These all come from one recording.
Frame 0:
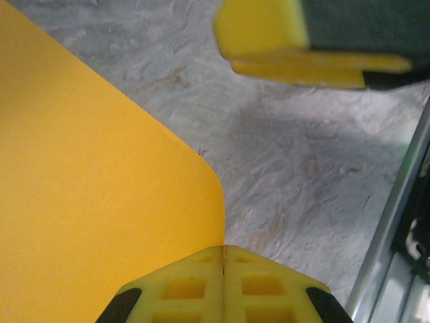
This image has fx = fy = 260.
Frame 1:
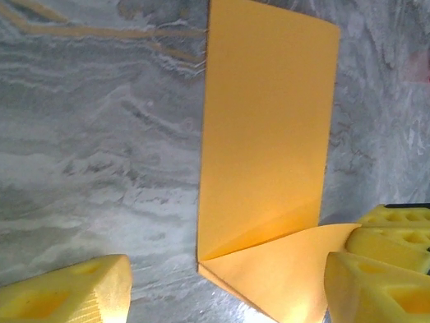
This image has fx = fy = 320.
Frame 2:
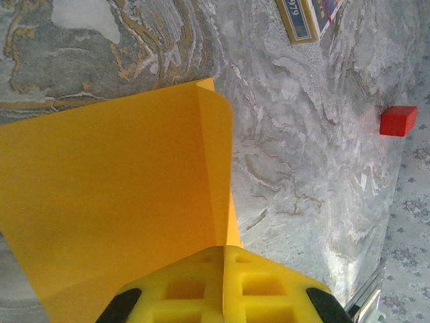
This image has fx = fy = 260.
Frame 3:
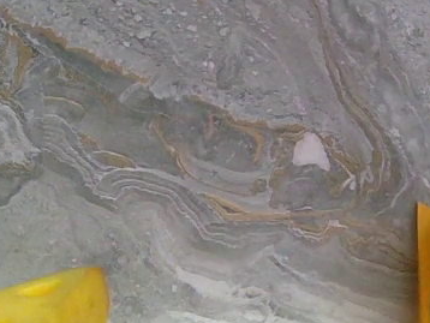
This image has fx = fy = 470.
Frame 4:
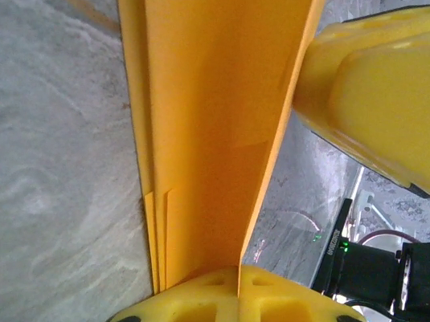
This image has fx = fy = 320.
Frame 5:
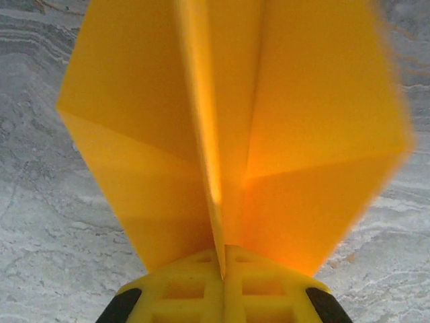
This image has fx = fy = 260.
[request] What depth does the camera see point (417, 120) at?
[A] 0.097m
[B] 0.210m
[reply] A
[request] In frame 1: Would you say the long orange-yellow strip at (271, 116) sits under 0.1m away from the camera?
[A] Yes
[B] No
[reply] B
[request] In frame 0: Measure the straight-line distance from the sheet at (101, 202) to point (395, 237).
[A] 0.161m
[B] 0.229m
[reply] B
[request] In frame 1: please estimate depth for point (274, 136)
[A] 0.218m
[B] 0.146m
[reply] B
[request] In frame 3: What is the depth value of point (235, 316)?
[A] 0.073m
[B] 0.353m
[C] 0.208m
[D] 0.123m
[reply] C
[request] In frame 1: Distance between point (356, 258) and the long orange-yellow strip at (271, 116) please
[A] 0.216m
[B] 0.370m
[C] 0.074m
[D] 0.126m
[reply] C
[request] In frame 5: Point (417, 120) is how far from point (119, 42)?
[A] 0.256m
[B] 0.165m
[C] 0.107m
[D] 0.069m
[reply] C
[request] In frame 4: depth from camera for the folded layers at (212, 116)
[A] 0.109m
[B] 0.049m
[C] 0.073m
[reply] C
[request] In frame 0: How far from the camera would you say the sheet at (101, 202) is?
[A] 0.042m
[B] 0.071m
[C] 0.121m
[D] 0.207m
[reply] C
